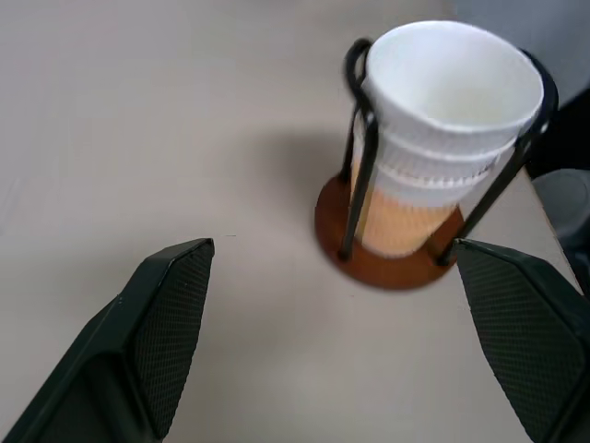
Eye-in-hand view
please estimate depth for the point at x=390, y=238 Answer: Around 0.216 metres.
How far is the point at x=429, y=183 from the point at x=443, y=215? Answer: Around 0.037 metres.
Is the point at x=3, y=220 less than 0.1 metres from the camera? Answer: No.
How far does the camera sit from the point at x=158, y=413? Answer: Around 0.067 metres.
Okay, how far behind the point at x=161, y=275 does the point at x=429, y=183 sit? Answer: Around 0.096 metres.
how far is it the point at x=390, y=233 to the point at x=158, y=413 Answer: Around 0.168 metres.
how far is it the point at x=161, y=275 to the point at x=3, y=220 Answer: Around 0.254 metres.
